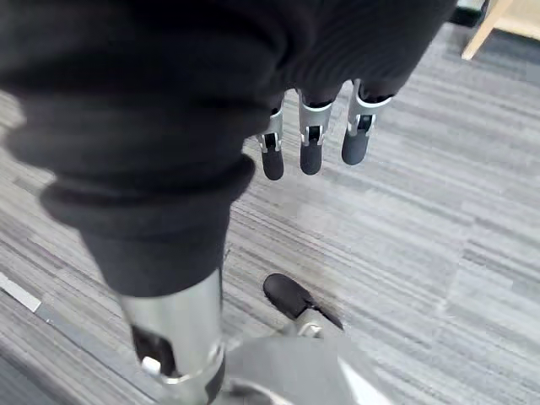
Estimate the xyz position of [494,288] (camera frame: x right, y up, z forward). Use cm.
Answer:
(43.6, -13.4, 49.0)

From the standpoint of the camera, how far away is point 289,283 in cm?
52.5

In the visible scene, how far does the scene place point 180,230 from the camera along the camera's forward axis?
6.1cm

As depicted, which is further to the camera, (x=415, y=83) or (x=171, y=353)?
(x=415, y=83)

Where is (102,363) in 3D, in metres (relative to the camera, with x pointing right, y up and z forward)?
(-0.314, -0.300, 0.542)

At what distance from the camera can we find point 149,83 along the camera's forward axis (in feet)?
0.148

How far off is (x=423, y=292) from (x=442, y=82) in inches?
18.95

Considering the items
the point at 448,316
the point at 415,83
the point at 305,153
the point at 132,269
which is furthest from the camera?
the point at 415,83

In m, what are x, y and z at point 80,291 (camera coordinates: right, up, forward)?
(-0.387, -0.167, 0.587)

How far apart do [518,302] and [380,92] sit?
0.603 metres

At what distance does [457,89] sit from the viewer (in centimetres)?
60.7

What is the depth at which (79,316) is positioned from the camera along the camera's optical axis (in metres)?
0.572

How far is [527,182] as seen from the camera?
21.00 inches

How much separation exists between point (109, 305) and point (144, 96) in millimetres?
638

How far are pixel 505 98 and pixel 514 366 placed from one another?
21.68 inches

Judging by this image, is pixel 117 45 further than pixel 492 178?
No

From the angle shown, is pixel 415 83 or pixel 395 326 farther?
pixel 415 83

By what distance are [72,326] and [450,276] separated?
77.2 centimetres

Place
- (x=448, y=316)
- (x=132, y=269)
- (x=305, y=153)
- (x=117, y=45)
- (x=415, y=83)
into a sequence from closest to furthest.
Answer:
(x=117, y=45) < (x=132, y=269) < (x=305, y=153) < (x=448, y=316) < (x=415, y=83)

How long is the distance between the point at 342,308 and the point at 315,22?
530mm

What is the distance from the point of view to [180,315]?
2.83 inches

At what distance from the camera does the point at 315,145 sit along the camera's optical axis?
0.557ft

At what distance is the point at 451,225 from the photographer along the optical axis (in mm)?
528
